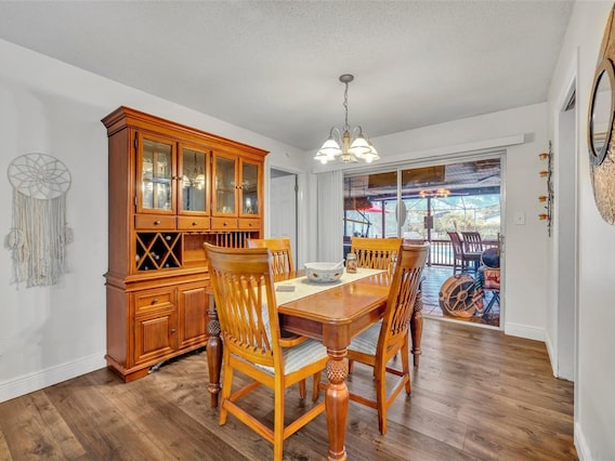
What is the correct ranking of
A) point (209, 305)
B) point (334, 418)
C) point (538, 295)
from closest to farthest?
point (334, 418) < point (209, 305) < point (538, 295)

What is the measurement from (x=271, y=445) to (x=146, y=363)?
128cm

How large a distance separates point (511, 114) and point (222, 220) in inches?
126

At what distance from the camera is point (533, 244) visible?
3.01 metres

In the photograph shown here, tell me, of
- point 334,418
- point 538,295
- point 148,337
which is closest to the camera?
point 334,418

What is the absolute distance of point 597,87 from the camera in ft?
4.03

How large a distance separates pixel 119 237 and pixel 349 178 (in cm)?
312

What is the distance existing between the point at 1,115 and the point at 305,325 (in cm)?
245

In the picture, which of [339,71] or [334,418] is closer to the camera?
[334,418]

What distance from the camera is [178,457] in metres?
1.49

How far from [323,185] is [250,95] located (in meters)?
2.03

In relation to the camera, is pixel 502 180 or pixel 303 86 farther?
pixel 502 180

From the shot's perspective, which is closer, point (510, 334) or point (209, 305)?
point (209, 305)

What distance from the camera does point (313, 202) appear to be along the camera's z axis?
4656 mm

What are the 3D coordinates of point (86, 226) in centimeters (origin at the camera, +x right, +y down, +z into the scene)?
(-176, -3, 236)

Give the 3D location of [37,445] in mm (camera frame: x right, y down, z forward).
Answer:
(-1435, 1141, 1579)

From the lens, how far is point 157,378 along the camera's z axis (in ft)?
7.45

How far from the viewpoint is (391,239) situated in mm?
2835

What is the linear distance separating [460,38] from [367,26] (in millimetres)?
651

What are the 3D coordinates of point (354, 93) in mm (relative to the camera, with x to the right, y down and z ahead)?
(436, -1272, 2750)

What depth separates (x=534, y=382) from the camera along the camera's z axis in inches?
85.0

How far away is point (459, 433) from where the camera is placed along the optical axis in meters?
1.63

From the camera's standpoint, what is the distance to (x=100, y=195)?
2439mm
